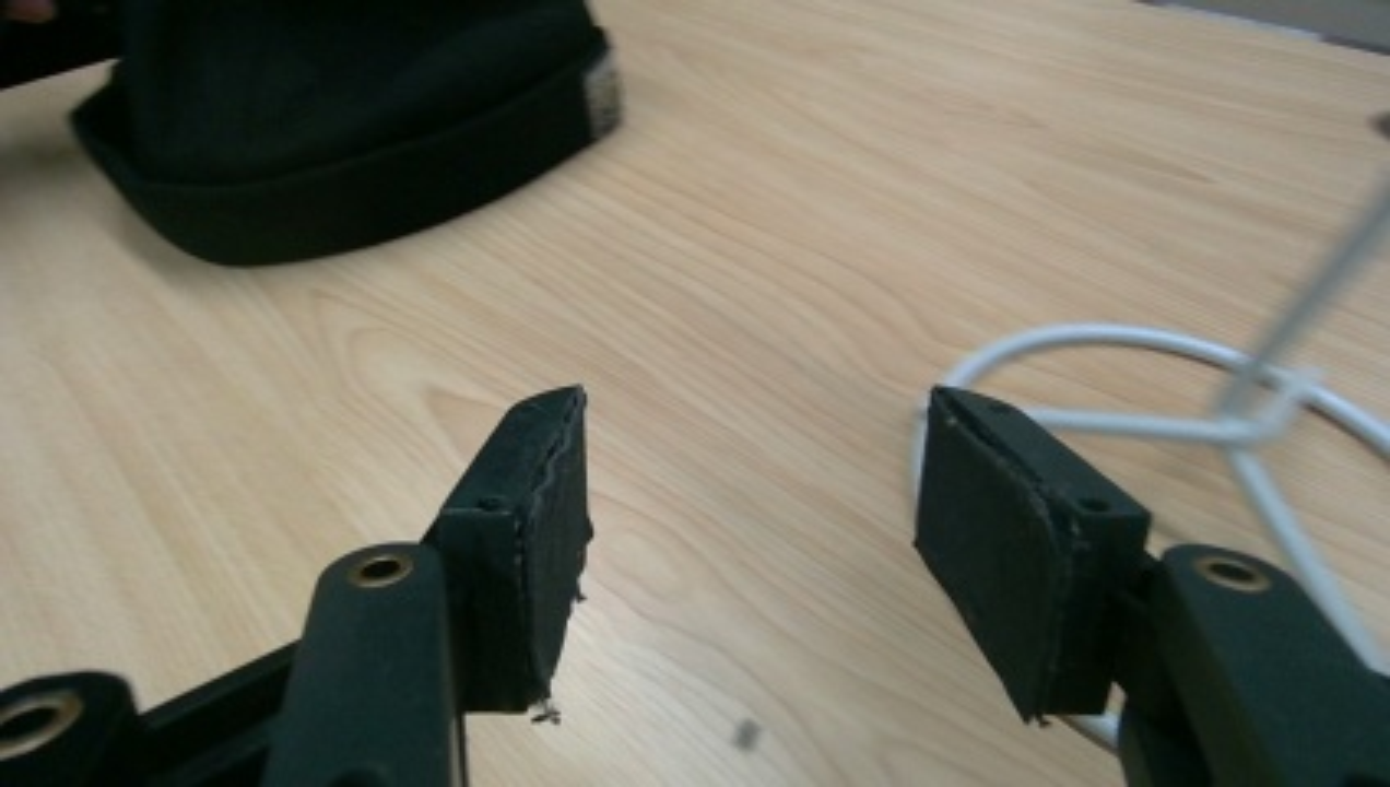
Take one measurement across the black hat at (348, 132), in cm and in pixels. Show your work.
Real size ~ 20.4 cm
Edge pixels: (80, 132), (604, 132)
Size in the image = 604 - 80 = 524 px
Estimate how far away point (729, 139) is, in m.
0.318
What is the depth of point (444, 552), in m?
0.069
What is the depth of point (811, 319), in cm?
23.4
